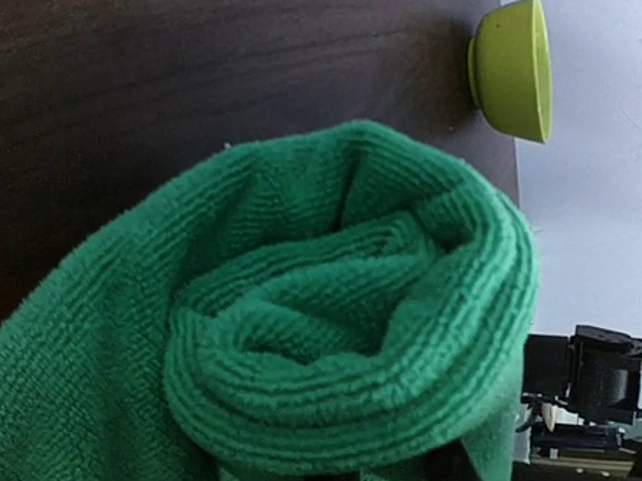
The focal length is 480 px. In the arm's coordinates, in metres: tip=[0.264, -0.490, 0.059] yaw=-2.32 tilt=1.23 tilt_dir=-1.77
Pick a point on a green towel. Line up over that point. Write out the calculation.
Green towel: at (310, 307)
Where the gripper would land: (217, 413)
Error right in the picture ≈ -0.025 m (as if seen from straight overhead; perspective puts the point's pixel right of the landing spot)
Error up in the picture ≈ 0.034 m
Picture right, in the arm's axes = (cos(yaw), sin(yaw)) = (cos(-2.32), sin(-2.32)) = (-0.681, -0.732)
Picture up, in the arm's axes = (-sin(yaw), cos(yaw)) = (0.732, -0.681)
Move = error right × picture right + error up × picture up = -0.025 × (-0.681, -0.732) + 0.034 × (0.732, -0.681) = (0.042, -0.005) m
Target = tip + move = (0.264, -0.490) + (0.042, -0.005) = (0.306, -0.495) m
Distance to move = √(0.042² + (-0.005)²) = 0.042 m
Lined up before moving (within 0.02 m)? 0.042 ≥ 0.02, so no
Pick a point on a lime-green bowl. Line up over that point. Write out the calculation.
Lime-green bowl: at (508, 51)
Where the gripper would land: (217, 413)
Error right in the picture ≈ 0.210 m
Error up in the picture ≈ 0.171 m
Picture right, in the arm's axes = (cos(yaw), sin(yaw)) = (cos(-2.32), sin(-2.32)) = (-0.681, -0.732)
Picture up, in the arm's axes = (-sin(yaw), cos(yaw)) = (0.732, -0.681)
Move = error right × picture right + error up × picture up = 0.210 × (-0.681, -0.732) + 0.171 × (0.732, -0.681) = (-0.018, -0.270) m
Target = tip + move = (0.264, -0.490) + (-0.018, -0.270) = (0.246, -0.760) m
Distance to move = √((-0.018)² + (-0.270)²) = 0.271 m
Lined up before moving (within 0.02 m)? 0.271 ≥ 0.02, so no
